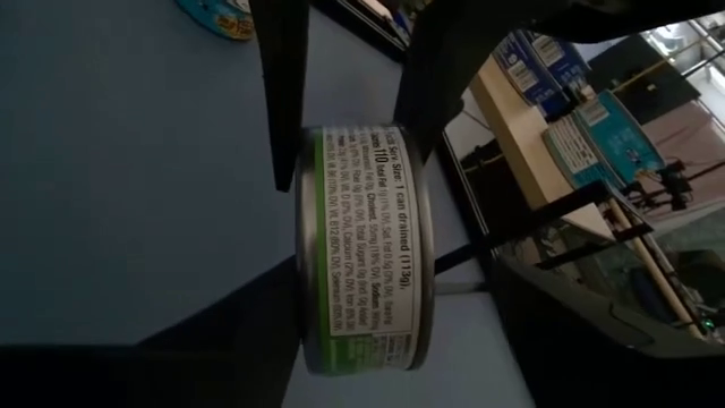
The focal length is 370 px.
1. To push the teal-labelled tin at pixel <617, 137> off the farther of the photo's left and right edges, which side of it do I poke, right or left?
right
2. Splitting the image down the middle, would the left piece hold more or less of the teal-labelled tin at pixel <617, 137> than the right piece?
less
